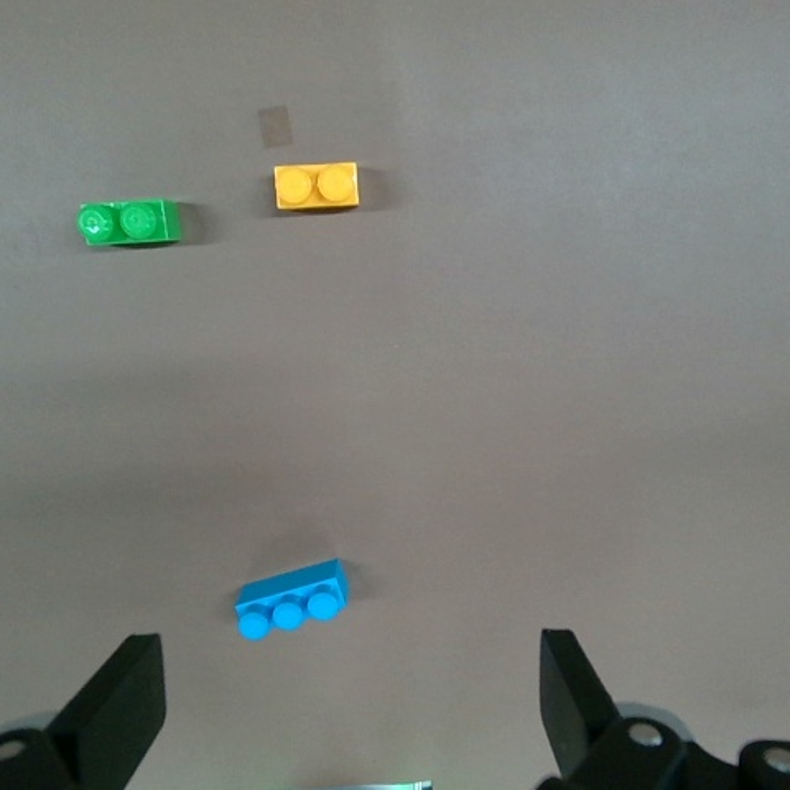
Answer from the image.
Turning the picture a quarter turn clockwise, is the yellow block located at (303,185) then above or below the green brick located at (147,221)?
below

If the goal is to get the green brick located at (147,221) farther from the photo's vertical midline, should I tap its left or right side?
right

